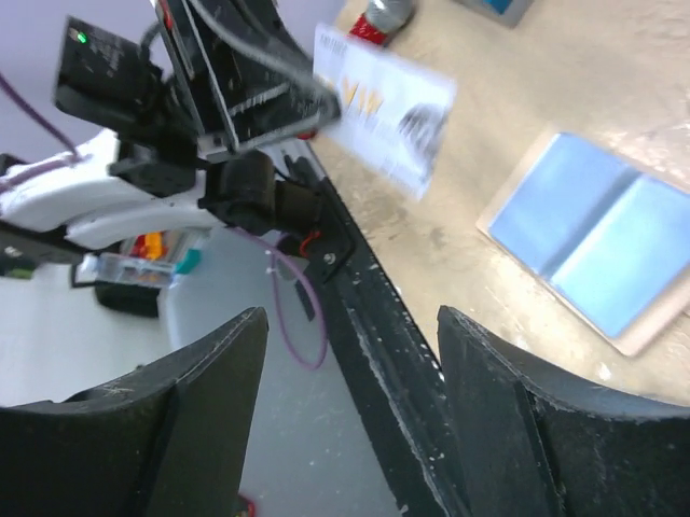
**Depth to pixel (376, 267), please. Reply in plain English.**
Pixel (376, 267) sits about 461 mm away.

**Depth-wise, pixel (512, 247) or pixel (375, 397): which comes first? Reply in plain English.**
I'd say pixel (512, 247).

**So how far away from us is pixel (120, 94) in this picture? Reply in plain English.**
The depth is 292 mm.

**Could you estimate how far pixel (106, 36) is from the camera? Reply in plain English.**
Close to 280 mm.

**how far pixel (375, 397) from pixel (376, 267)
Reply in plain English.**
About 135 mm, straight-line.

**Tell me if pixel (613, 335) is beyond 480 mm from the camera. Write 1 for yes and 0 for no.**
0

**If I'm looking through this camera, how far away is pixel (563, 341)? Reply in plain English.**
Somewhere near 302 mm.

**Based on this photo, what's the distance between pixel (120, 94) and pixel (512, 247)? Reply in plain English.**
309 mm

